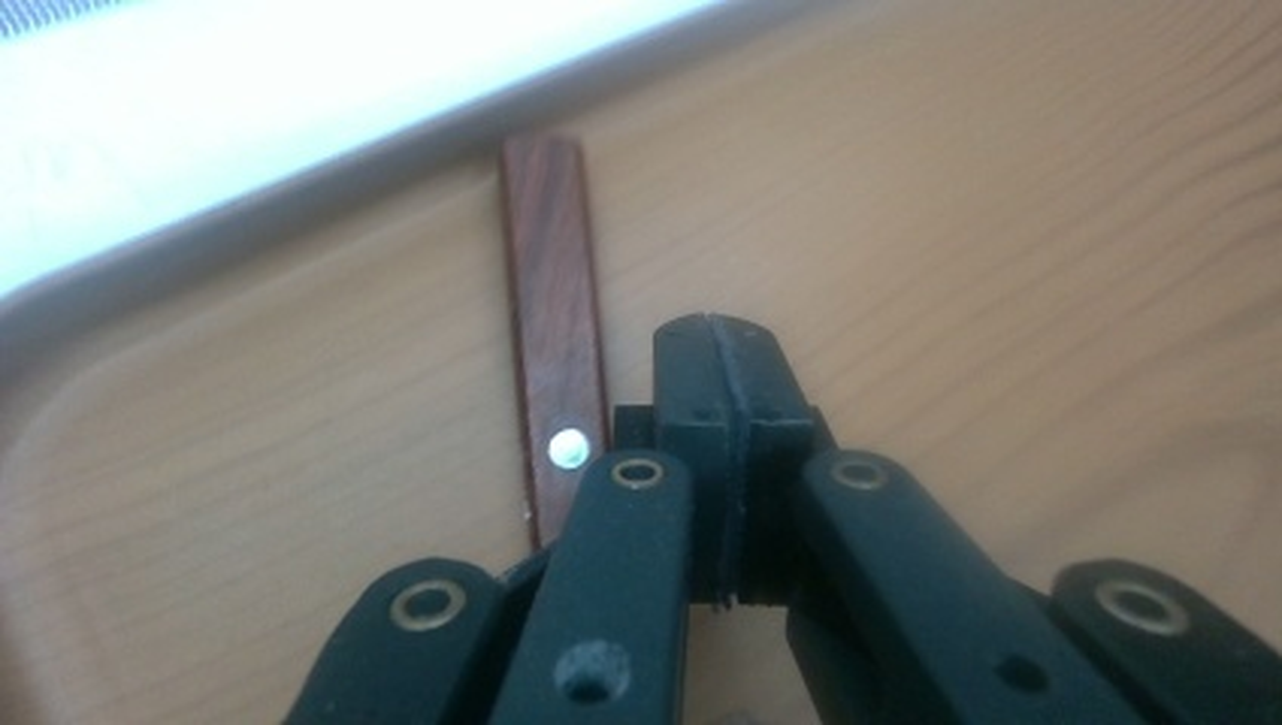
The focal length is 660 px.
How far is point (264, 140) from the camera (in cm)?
13.3
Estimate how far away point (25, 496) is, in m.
0.099
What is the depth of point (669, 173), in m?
0.140
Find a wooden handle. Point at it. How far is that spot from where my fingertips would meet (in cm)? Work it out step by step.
Where the fingertips would meet: pixel (697, 406), depth ≈ 11.4 cm
Wooden handle: pixel (551, 348), depth ≈ 9.8 cm
Forward = object depth − fingertip depth = 9.8 − 11.4 = -1.6 cm
Right of the fingertips ≈ -2.3 cm
Down from the fingertips ≈ -1.0 cm
Distance = √(forward² + right² + down²) = √((-1.6)² + (-2.3)² + (-1.0)²) = 3.0 cm
